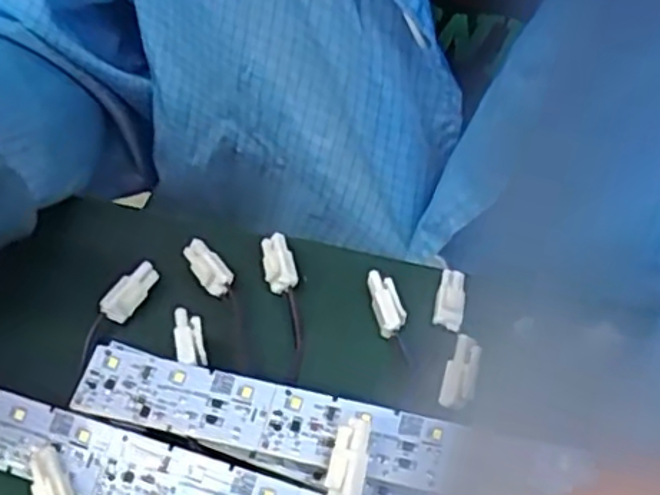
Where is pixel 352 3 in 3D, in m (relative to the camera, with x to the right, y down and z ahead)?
(0.008, -0.090, 0.295)

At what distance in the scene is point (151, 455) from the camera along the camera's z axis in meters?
0.260

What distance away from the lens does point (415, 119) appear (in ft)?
1.035

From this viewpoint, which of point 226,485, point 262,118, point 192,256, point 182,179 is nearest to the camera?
point 226,485

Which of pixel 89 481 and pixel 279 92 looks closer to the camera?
pixel 89 481

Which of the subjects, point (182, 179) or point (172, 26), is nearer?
point (172, 26)

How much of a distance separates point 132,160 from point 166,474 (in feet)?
0.742

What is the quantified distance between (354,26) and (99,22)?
0.489ft

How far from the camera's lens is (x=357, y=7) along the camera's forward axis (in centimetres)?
29.6

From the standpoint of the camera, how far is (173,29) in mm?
348

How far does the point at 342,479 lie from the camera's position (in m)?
0.242

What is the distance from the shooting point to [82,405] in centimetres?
26.5

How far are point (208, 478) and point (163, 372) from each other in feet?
0.130

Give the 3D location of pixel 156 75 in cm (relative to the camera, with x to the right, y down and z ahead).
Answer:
(-8.0, -7.9, 36.9)

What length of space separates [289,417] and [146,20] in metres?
0.193

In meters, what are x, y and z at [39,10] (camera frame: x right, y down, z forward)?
(-0.124, -0.101, 0.344)

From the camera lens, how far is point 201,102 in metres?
0.365

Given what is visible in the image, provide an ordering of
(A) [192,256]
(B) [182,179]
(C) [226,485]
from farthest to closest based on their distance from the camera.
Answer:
(B) [182,179] > (A) [192,256] > (C) [226,485]

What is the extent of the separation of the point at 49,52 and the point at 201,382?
176 mm

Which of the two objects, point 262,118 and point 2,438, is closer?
point 2,438

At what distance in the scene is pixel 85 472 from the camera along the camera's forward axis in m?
0.260

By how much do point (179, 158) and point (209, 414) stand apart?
0.166m

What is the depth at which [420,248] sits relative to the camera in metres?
0.339
